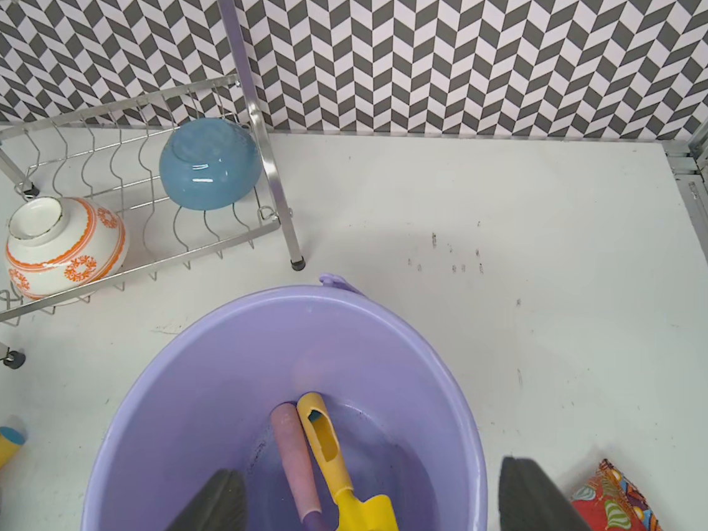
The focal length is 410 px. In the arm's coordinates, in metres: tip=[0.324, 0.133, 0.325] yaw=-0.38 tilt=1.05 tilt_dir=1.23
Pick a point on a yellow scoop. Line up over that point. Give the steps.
Yellow scoop: pixel (355, 530)
Spot straight below the gripper: (369, 522)
Offset right in the picture ~ -0.009 m
Offset up in the picture ~ -0.005 m
Picture right, in the arm's axes = (cos(yaw), sin(yaw)) = (cos(-0.38), sin(-0.38)) = (0.929, -0.371)
Picture up, in the arm's axes = (-sin(yaw), cos(yaw)) = (0.371, 0.929)
Move = offset right * picture right + offset up * picture up = -0.009 * (0.929, -0.371) + (-0.005) * (0.371, 0.929) = (-0.010, -0.001) m
Target = tip + move = (0.324, 0.133) + (-0.010, -0.001) = (0.314, 0.132) m
Length of the move = sqrt((-0.010)**2 + (-0.001)**2) = 0.010 m
Lined up before moving (within 0.02 m)? 0.010 < 0.02, so yes
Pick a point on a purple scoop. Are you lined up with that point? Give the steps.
Purple scoop: pixel (293, 465)
Spot straight below the gripper: (369, 522)
Offset right in the picture ~ -0.060 m
Offset up in the picture ~ 0.036 m
Picture right, in the arm's axes = (cos(yaw), sin(yaw)) = (cos(-0.38), sin(-0.38)) = (0.929, -0.371)
Picture up, in the arm's axes = (-sin(yaw), cos(yaw)) = (0.371, 0.929)
Move = offset right * picture right + offset up * picture up = -0.060 * (0.929, -0.371) + 0.036 * (0.371, 0.929) = (-0.042, 0.056) m
Target = tip + move = (0.324, 0.133) + (-0.042, 0.056) = (0.282, 0.189) m
Length of the move = sqrt((-0.042)**2 + 0.056**2) = 0.070 m
Lined up (within 0.02 m)? 0.070 >= 0.02, so no
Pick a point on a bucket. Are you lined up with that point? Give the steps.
Bucket: pixel (170, 431)
Spot straight below the gripper: (369, 522)
Offset right in the picture ~ -0.124 m
Offset up in the picture ~ 0.041 m
Picture right, in the arm's axes = (cos(yaw), sin(yaw)) = (cos(-0.38), sin(-0.38)) = (0.929, -0.371)
Picture up, in the arm's axes = (-sin(yaw), cos(yaw)) = (0.371, 0.929)
Move = offset right * picture right + offset up * picture up = -0.124 * (0.929, -0.371) + 0.041 * (0.371, 0.929) = (-0.100, 0.084) m
Target = tip + move = (0.324, 0.133) + (-0.100, 0.084) = (0.224, 0.217) m
Length of the move = sqrt((-0.100)**2 + 0.084**2) = 0.131 m
Lined up (within 0.02 m)? 0.131 >= 0.02, so no
